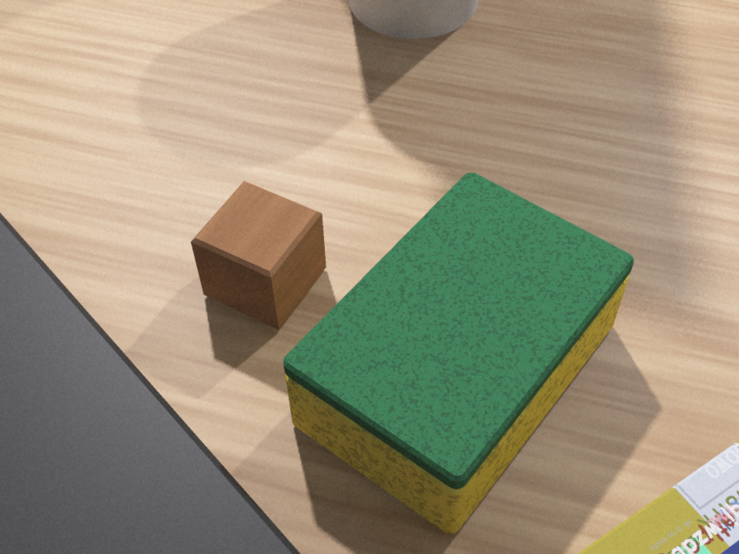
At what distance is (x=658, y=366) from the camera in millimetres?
280

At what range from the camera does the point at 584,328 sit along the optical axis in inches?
9.91

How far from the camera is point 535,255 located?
26.4cm

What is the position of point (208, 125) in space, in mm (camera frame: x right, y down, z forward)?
(-58, -55, 346)

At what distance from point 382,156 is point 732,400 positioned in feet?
0.46

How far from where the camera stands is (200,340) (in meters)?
0.29

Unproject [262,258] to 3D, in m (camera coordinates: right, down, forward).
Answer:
(-0.030, -0.005, 0.271)

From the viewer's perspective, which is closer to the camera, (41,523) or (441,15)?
(41,523)

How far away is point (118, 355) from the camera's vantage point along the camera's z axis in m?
0.27

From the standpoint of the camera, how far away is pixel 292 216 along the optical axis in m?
0.28

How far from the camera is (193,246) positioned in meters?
0.28

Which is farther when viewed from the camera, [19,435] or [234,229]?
[234,229]

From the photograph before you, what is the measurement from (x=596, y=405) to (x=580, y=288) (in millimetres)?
38

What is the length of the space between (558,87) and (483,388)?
6.31 inches

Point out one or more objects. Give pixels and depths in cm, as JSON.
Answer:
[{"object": "sponge", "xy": [456, 347], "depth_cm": 24.6}]

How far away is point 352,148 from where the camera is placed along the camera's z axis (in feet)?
1.11

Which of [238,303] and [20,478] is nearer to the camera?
[20,478]

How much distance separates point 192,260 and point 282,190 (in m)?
0.04
